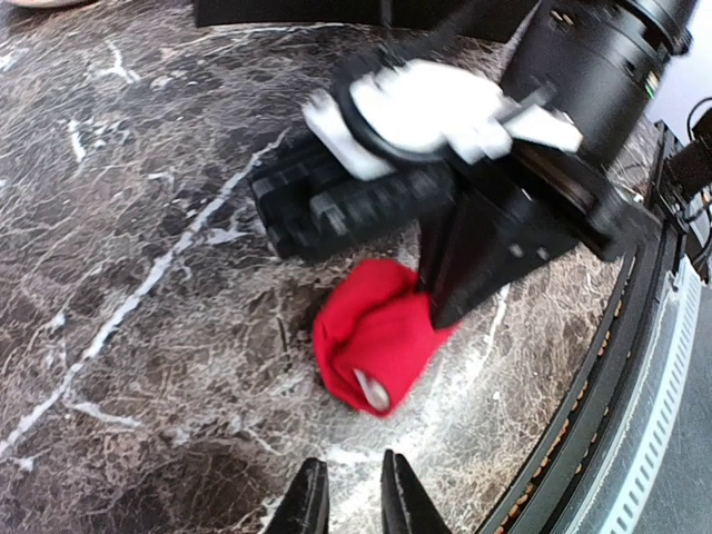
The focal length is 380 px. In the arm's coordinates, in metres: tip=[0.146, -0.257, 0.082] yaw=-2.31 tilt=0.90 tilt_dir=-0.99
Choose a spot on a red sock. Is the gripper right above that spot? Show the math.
Red sock: pixel (374, 330)
Going straight down, the gripper lands at: (304, 455)
Gap right in the picture ≈ 0.027 m
Gap up in the picture ≈ 0.054 m
Picture right, in the arm's axes = (cos(yaw), sin(yaw)) = (cos(-2.31), sin(-2.31)) = (-0.674, -0.739)
Picture up, in the arm's axes = (-sin(yaw), cos(yaw)) = (0.739, -0.674)
Move = gap right × picture right + gap up × picture up = 0.027 × (-0.674, -0.739) + 0.054 × (0.739, -0.674) = (0.022, -0.056) m
New position = tip + move = (0.146, -0.257) + (0.022, -0.056) = (0.168, -0.313) m
Length of the move = √(0.022² + (-0.056)²) = 0.060 m
Lined up (within 0.02 m)? 0.060 ≥ 0.02, so no
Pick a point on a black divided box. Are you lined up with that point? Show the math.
Black divided box: pixel (497, 21)
Going straight down, the gripper lands at: (304, 455)
Gap right in the picture ≈ 0.188 m
Gap up in the picture ≈ 0.396 m
Picture right, in the arm's axes = (cos(yaw), sin(yaw)) = (cos(-2.31), sin(-2.31)) = (-0.674, -0.739)
Picture up, in the arm's axes = (-sin(yaw), cos(yaw)) = (0.739, -0.674)
Move = gap right × picture right + gap up × picture up = 0.188 × (-0.674, -0.739) + 0.396 × (0.739, -0.674) = (0.166, -0.406) m
New position = tip + move = (0.146, -0.257) + (0.166, -0.406) = (0.312, -0.663) m
Length of the move = √(0.166² + (-0.406)²) = 0.439 m
Lined up (within 0.02 m)? 0.439 ≥ 0.02, so no
